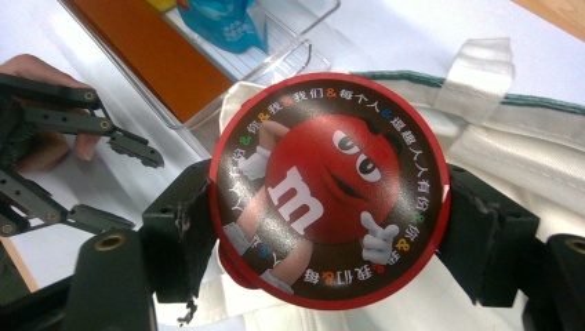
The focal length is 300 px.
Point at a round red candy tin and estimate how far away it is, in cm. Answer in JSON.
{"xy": [330, 175], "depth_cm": 8.5}
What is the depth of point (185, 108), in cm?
21.4
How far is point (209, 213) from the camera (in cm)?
8.6
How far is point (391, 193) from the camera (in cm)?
8.4
